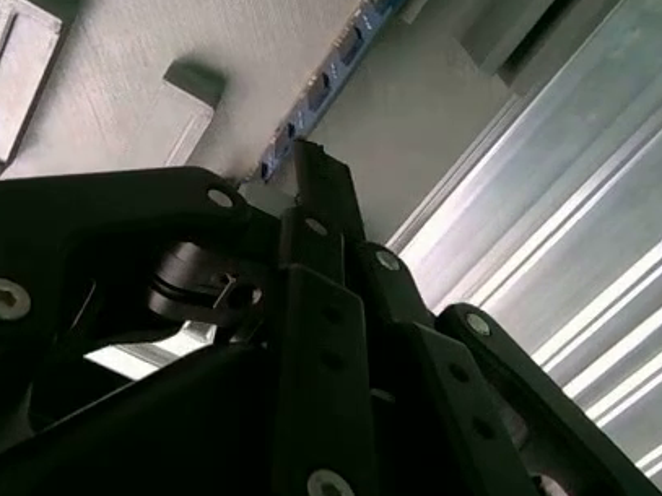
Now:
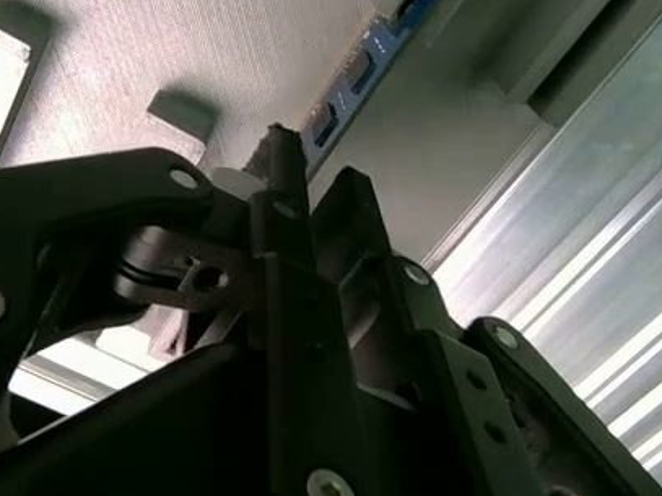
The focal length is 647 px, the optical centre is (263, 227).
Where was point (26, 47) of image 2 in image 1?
[58, 21]
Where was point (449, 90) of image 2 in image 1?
[432, 63]
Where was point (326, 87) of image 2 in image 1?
[321, 59]
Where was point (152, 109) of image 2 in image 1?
[167, 77]
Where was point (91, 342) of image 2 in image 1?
hidden
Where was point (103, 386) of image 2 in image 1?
hidden
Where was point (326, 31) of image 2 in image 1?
[322, 9]
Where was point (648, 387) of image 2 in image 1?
[615, 340]
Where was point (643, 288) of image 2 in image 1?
[609, 247]
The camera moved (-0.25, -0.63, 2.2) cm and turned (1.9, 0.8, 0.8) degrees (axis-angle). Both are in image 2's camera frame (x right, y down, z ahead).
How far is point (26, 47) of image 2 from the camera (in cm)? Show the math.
Match in image 1: (58, 21)
Lens distortion: small
With the camera's turn undone = (58, 21) rotated by (-1.9, -0.8, -0.8) degrees = (47, 46)
Parallax in x = 47 − 26 = 21 px
Pixels from centre = 47 − 263 = -216 px
Depth = (focal length × move right − pixels from centre × move ahead) / parallax = (647 × (-0.25) − (-216) × 2.2) / 21 = (-161.75 − (-475.2)) / 21 = 313.45 / 21 = 14.9 cm
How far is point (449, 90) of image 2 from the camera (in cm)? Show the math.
Match in image 1: (432, 63)
Lens distortion: small
With the camera's turn undone = (432, 63) rotated by (-1.9, -0.8, -0.8) degrees = (419, 84)
Parallax in x = 419 − 449 = -30 px
Pixels from centre = 419 − 263 = 156 px
Depth = (focal length × move right − pixels from centre × move ahead) / parallax = (647 × (-0.25) − 156 × 2.2) / (-30) = (-161.75 − 343.2) / (-30) = -504.95 / (-30) = 16.8 cm
